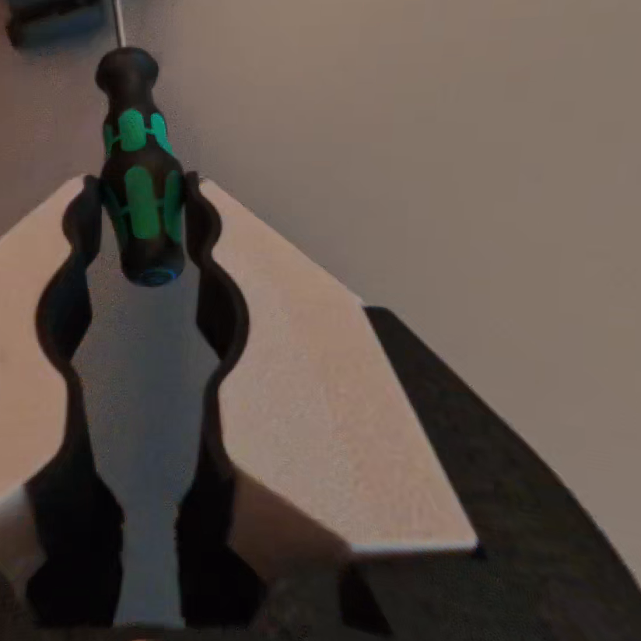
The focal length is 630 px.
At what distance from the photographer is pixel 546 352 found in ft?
0.646

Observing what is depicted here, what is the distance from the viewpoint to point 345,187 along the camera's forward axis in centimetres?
20.1

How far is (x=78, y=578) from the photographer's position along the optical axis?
0.558ft

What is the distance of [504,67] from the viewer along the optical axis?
0.214 metres

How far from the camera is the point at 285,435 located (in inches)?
3.08

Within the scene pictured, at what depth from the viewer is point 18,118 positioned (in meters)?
0.196
